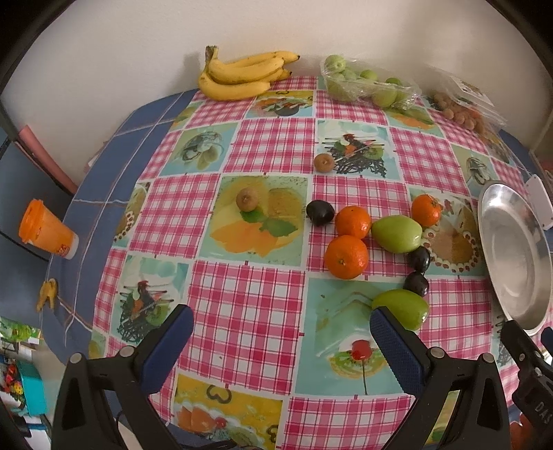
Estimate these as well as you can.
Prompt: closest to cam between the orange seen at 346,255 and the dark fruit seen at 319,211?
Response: The orange

